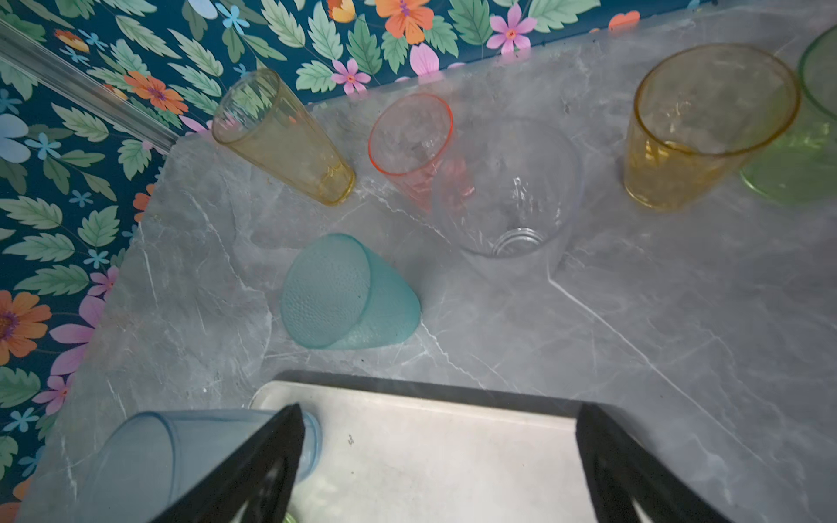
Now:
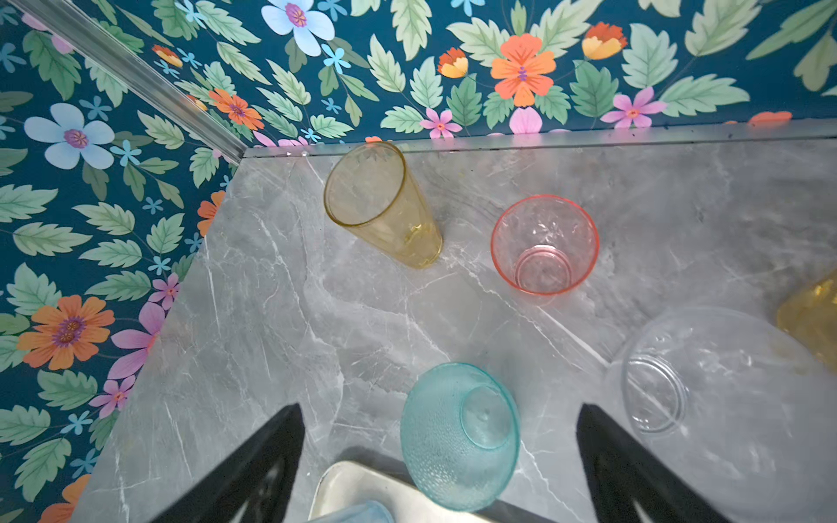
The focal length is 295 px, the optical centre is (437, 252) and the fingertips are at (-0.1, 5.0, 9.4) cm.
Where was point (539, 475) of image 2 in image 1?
[440, 351]
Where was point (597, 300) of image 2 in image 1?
[487, 198]
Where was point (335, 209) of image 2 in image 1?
[219, 130]
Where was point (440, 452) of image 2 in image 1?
[311, 291]
